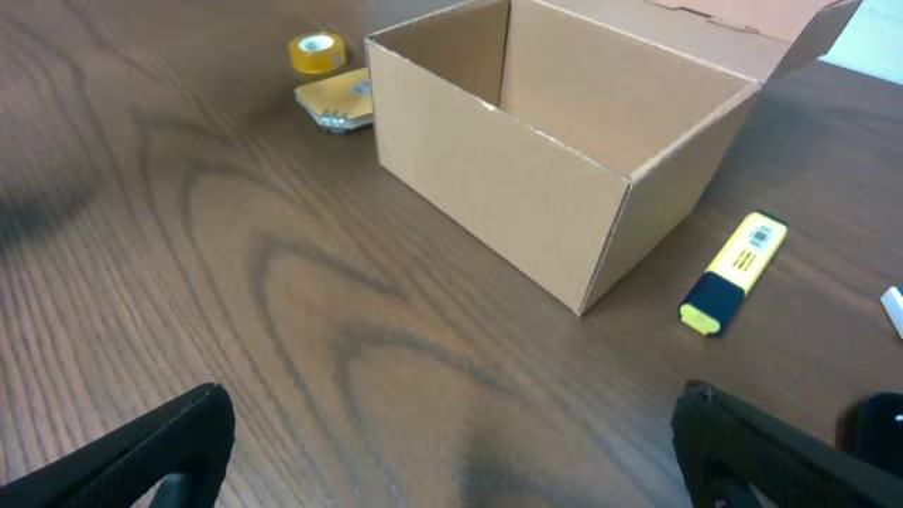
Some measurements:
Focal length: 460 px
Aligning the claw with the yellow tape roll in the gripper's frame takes 13.4 cm left and 6.7 cm up.
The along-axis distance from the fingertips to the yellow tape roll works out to 42.3 cm.
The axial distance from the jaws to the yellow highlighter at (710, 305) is 14.7 cm.
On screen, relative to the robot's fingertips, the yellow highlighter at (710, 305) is higher.
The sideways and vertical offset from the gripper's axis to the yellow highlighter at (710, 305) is 14.5 cm right and 6.1 cm down.
